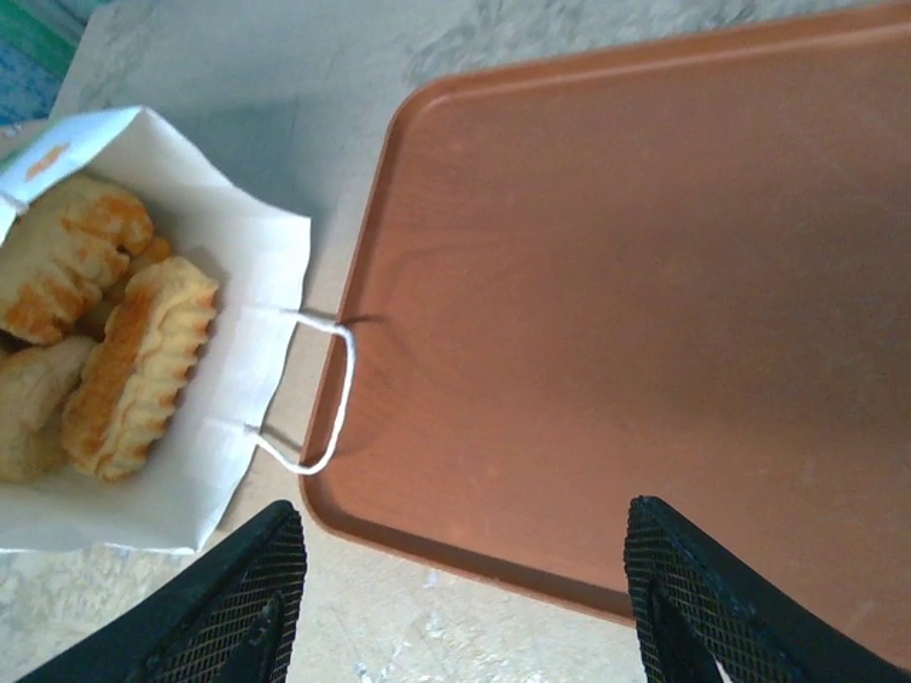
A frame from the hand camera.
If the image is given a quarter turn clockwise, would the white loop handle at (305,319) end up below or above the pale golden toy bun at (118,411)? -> below
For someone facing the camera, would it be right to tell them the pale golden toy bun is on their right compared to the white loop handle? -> yes
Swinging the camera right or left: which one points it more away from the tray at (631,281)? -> left
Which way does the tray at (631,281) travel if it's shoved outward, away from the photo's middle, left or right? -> right
